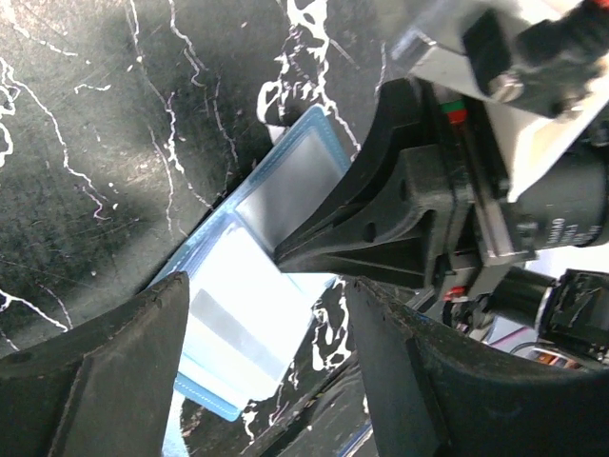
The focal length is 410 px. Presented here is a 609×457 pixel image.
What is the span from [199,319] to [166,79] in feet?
0.350

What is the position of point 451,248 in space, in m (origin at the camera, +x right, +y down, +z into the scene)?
(0.057, 0.008, 0.163)

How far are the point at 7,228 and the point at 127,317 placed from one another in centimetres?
8.0

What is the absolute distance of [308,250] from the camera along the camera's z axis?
0.667ft

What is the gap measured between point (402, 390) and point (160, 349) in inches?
2.49

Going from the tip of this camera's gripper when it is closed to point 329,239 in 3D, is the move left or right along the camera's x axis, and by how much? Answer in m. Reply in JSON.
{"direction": "right", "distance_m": 0.025}

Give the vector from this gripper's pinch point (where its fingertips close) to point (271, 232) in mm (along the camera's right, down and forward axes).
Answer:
(-5, -17, 75)

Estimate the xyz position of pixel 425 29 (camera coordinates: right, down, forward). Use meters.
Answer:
(0.025, -0.041, 0.088)

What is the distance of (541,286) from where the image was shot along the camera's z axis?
45.5cm

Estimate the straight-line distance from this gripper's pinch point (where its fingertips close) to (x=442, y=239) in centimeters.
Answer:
6.5

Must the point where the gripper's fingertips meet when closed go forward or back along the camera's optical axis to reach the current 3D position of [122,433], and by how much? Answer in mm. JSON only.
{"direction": "back", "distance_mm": 68}

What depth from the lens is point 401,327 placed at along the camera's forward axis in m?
0.094

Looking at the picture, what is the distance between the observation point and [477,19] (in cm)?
8.2

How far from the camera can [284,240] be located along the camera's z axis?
22.4 centimetres

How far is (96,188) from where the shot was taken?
0.158 m

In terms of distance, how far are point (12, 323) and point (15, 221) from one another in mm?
40

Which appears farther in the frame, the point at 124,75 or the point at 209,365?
the point at 209,365

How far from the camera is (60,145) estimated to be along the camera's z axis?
14.5 centimetres

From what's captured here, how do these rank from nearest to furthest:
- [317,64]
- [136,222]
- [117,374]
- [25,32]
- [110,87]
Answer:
[117,374]
[25,32]
[110,87]
[136,222]
[317,64]

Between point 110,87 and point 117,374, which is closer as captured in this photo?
point 117,374

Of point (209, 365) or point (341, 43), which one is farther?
point (341, 43)

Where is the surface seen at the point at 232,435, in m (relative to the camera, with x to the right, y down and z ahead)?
(-0.045, 0.130, 0.252)

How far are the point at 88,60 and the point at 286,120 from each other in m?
0.102

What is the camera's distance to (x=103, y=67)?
0.488 feet

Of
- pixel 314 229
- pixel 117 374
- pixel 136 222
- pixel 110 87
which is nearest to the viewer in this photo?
pixel 117 374

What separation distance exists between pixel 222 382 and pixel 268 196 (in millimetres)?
101

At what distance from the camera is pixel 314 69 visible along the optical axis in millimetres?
226
